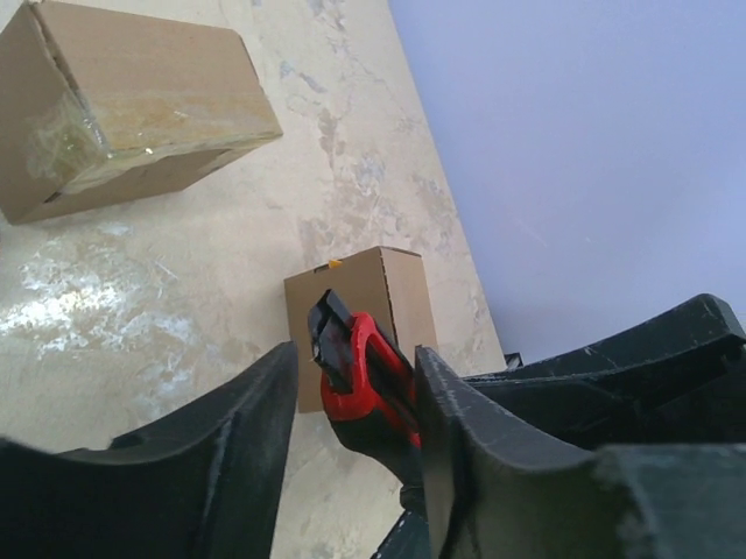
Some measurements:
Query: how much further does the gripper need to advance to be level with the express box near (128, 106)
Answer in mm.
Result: around 102 millimetres
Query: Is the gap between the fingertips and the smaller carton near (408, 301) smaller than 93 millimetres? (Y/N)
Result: N
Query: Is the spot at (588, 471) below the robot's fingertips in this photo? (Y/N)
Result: Y
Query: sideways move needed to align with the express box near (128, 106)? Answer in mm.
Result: left 97 millimetres
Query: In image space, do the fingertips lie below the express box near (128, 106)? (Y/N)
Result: Y
